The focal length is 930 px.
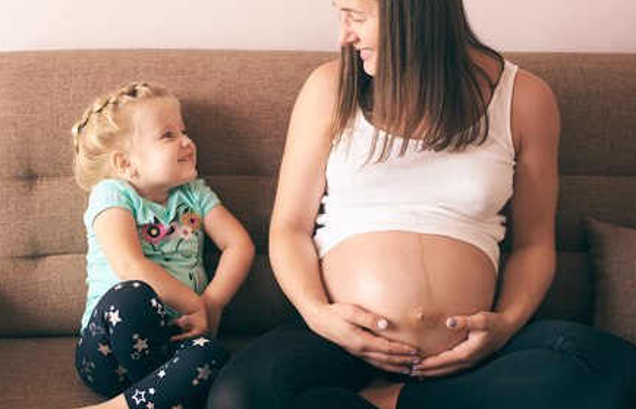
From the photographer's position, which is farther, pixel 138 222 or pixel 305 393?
pixel 138 222

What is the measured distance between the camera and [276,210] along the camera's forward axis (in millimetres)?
1838

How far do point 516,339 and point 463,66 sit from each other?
0.51 metres

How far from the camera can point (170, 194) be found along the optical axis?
1899 mm

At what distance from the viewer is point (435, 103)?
172 centimetres

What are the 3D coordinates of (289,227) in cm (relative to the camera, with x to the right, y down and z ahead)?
(-6, 5, 182)

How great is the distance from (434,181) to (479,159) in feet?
0.31

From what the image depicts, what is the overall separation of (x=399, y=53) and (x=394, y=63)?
0.8 inches

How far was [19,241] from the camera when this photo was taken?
1.88 metres

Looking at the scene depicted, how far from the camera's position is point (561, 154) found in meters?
2.00

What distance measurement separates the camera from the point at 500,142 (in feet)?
5.85

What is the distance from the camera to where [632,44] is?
2298mm

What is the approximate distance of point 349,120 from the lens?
1785 millimetres

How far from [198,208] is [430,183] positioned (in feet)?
1.58

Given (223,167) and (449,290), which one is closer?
(449,290)

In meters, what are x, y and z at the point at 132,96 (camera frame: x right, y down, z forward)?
(-0.37, -0.22, 1.84)

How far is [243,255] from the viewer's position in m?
1.87

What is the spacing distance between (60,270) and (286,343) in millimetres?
545

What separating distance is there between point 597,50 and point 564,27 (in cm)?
11

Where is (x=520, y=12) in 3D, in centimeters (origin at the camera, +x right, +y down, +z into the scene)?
(49, -46, 224)
